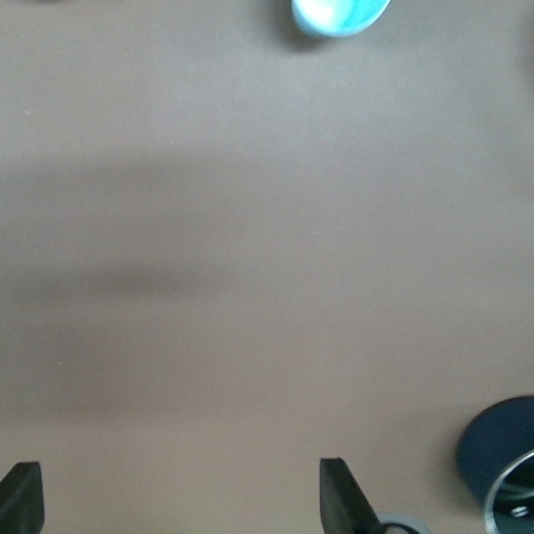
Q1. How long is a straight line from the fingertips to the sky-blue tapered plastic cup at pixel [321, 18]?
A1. It's 40.8cm.

